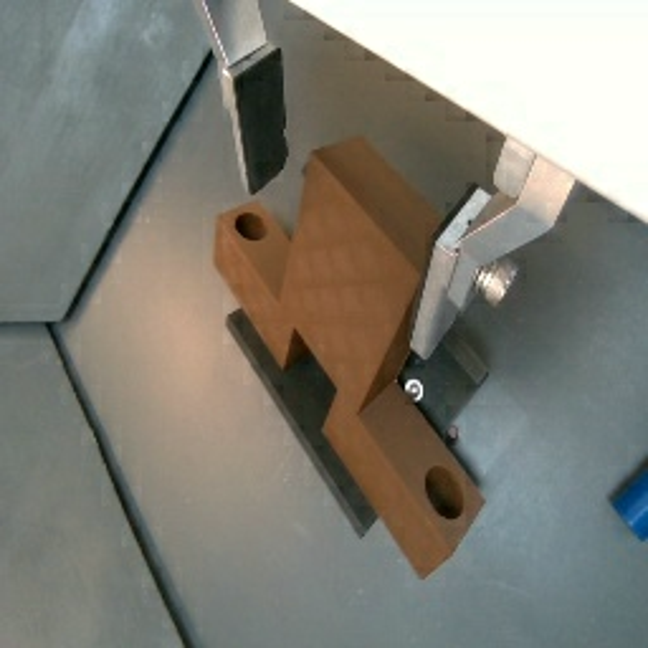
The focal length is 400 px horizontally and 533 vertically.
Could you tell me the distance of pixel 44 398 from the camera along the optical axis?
12.66 inches

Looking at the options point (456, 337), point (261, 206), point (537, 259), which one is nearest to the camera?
point (456, 337)

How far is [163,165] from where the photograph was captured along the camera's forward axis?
31.9 centimetres

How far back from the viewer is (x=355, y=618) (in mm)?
227

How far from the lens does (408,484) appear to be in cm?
17.6

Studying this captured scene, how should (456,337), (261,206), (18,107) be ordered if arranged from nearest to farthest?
(456,337) < (261,206) < (18,107)

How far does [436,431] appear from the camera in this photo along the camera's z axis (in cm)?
21.4

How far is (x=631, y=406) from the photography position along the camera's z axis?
185 mm

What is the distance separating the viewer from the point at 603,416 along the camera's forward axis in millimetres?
189

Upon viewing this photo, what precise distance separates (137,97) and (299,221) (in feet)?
0.679

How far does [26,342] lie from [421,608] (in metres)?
0.350

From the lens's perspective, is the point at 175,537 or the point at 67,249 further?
the point at 67,249

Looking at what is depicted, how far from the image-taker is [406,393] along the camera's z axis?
0.703 feet

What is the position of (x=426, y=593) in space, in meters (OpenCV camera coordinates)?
(0.060, 0.110, 0.213)

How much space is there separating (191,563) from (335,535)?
0.111m

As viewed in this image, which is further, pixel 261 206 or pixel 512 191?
pixel 261 206

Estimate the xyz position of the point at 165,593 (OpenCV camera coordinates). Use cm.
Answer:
(-10.9, 14.6, 28.2)

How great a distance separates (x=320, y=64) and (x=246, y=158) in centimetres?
14.7

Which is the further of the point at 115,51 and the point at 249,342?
the point at 115,51

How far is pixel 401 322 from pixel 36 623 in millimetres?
278

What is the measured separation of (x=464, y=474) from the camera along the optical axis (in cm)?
18.6

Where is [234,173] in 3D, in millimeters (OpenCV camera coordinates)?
(-61, -83, 289)

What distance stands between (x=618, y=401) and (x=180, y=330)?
0.271m
